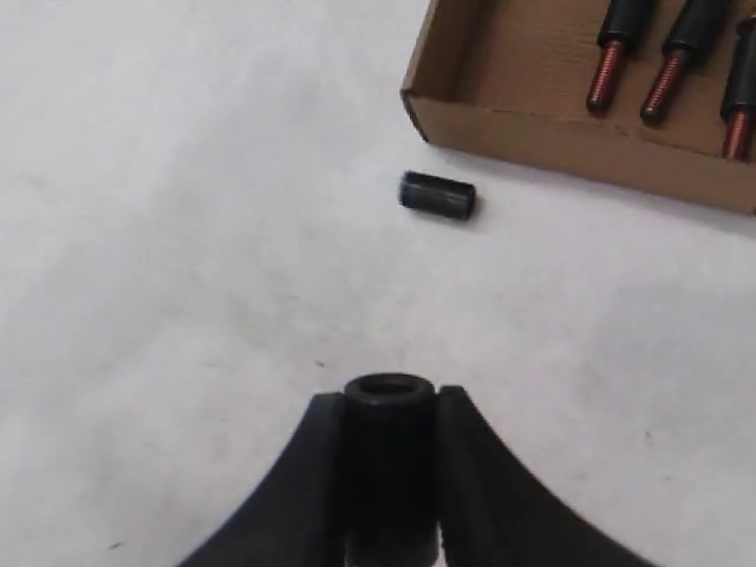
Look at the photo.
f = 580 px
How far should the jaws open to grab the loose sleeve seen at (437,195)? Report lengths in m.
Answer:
0.018 m
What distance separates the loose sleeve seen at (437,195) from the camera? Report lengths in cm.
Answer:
27.9 cm
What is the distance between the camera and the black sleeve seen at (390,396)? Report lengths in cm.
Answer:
10.3 cm
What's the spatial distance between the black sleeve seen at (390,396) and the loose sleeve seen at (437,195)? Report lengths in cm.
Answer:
18.6 cm
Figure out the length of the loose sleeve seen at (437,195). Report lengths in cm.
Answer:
3.8 cm
